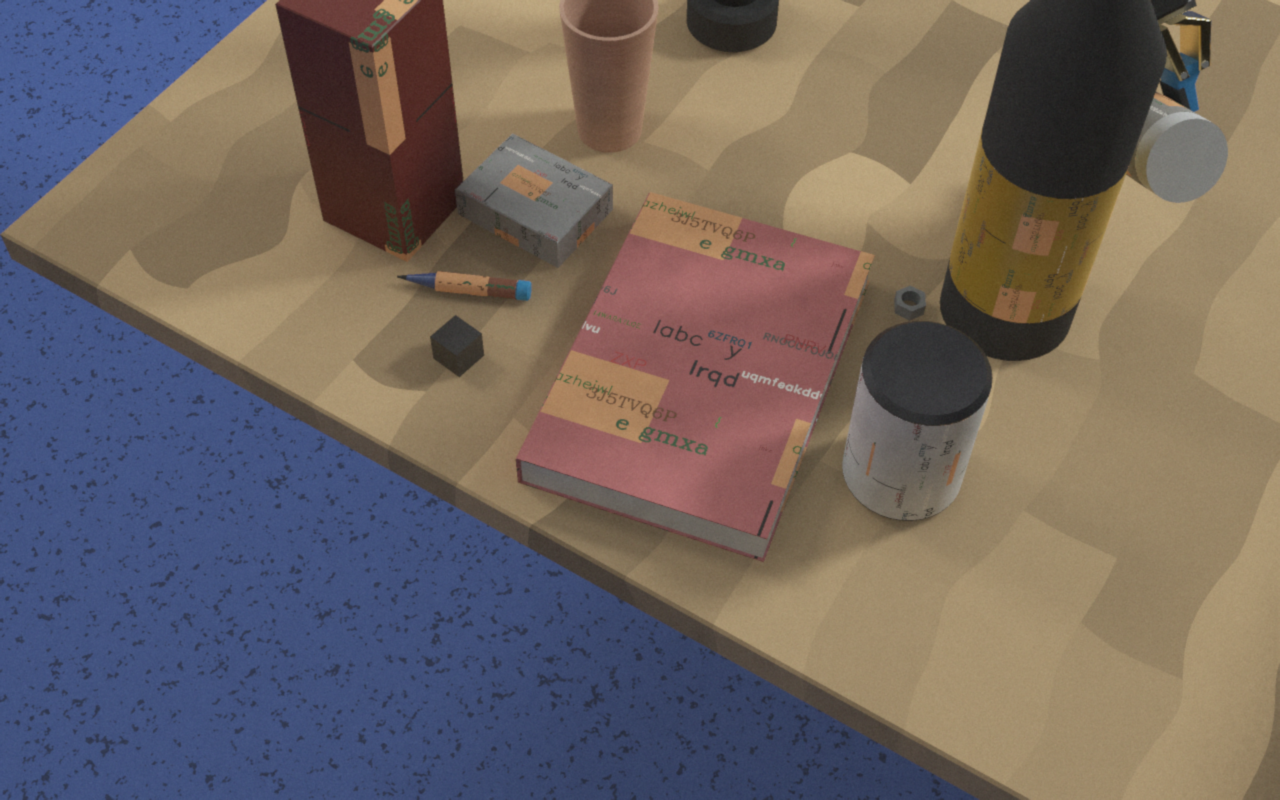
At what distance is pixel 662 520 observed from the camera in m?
0.981

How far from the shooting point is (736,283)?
1.063 meters

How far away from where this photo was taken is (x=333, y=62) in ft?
3.222

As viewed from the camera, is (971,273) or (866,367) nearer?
(866,367)

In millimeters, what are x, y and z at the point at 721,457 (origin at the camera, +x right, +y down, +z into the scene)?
(49, 35, 983)

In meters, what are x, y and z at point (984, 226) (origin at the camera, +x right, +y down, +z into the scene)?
(0.209, -0.105, 0.986)

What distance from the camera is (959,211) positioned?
3.737 ft

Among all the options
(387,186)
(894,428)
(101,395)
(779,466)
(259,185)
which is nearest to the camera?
(894,428)

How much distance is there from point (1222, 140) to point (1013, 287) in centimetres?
15.4

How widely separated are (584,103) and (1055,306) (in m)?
0.352

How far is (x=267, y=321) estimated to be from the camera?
1.076 metres

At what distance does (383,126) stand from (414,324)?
14.0 cm

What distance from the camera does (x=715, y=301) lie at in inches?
41.50

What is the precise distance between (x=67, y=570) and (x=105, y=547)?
45 mm

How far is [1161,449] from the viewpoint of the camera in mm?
1023

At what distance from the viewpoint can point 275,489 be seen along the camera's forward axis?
5.838 feet
